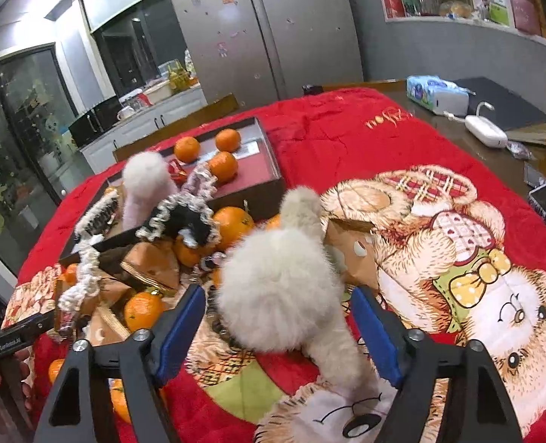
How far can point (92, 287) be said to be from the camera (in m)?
0.142

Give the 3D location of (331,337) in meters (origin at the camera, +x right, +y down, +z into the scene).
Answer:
(0.027, 0.054, 0.096)

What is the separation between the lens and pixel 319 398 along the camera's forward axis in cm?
10.1

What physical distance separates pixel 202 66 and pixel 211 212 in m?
1.216

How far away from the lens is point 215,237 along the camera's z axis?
166mm

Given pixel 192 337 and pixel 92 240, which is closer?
pixel 192 337

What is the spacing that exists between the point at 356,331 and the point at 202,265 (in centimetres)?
11.1

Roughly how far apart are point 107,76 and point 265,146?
234.4 cm

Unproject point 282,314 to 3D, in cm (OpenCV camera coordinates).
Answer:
(0.4, 4.1, 9.6)

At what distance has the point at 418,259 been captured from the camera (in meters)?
0.145

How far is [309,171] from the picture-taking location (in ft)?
0.862

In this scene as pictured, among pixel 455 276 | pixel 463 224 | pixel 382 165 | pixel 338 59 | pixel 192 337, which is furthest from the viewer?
pixel 338 59

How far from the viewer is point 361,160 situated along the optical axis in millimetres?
254

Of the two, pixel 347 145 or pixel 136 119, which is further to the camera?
pixel 136 119

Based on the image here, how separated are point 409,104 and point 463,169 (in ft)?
0.994

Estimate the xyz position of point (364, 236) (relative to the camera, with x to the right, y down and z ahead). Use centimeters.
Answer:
(6.1, 1.0, 14.7)

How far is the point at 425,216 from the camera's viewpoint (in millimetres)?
171

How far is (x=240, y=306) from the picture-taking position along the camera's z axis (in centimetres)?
9.9

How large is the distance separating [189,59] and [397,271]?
74.81 inches

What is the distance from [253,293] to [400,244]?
125mm

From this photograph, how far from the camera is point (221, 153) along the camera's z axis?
0.894 feet

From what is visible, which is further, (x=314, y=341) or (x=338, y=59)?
(x=338, y=59)

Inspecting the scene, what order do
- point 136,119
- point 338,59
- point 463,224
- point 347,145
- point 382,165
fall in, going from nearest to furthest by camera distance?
point 463,224 → point 382,165 → point 347,145 → point 338,59 → point 136,119
